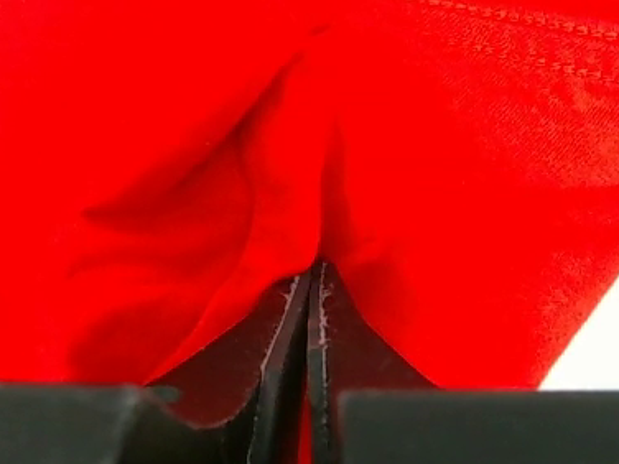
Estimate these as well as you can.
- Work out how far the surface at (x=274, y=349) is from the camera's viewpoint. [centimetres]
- 9.5 centimetres
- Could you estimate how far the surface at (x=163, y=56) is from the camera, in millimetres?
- 142 millimetres
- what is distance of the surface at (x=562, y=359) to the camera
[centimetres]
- 15.7 centimetres
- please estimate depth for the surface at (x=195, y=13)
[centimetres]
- 14.1 centimetres
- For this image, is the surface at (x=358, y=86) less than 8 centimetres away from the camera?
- No
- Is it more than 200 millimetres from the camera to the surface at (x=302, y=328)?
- No
